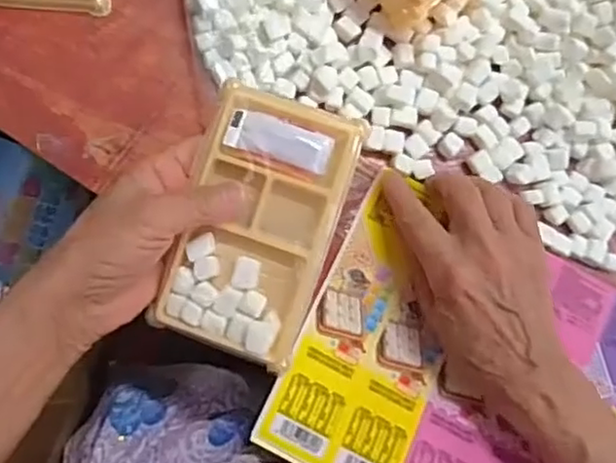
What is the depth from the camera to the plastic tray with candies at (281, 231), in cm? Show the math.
Edge pixels: (296, 101), (216, 347)
Physical span across the line of sight ~ 13.5 cm
Span in the image = sqrt((296 - 216)**2 + (347 - 101)**2) = 259 px
Focal length ~ 640 px
Depth = focal length * physical span / span in the image = 640 * 13.5 / 259 = 33.4 cm
